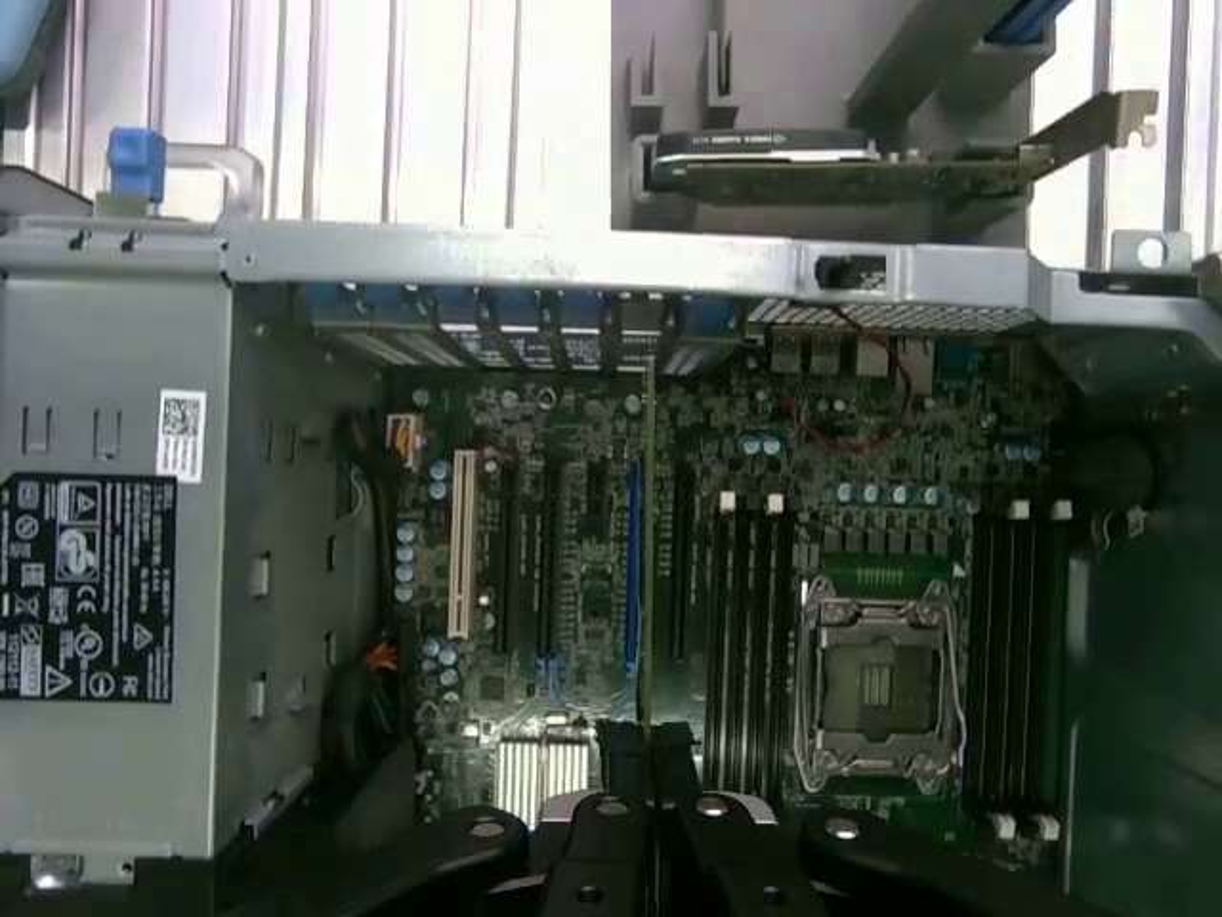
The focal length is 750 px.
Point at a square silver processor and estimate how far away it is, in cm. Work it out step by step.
Position in the image: (875, 696)
Endpoints: (878, 773), (881, 600)
Size in the image = sqrt((881 - 878)^2 + (773 - 600)^2) = 173 px
True size ≈ 8.3 cm
Distance from the camera = focal length * true size / size in the image = 750 * 8.3 / 173 = 36.0 cm
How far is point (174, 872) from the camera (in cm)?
21.0
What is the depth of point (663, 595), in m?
0.357
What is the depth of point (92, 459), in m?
0.209
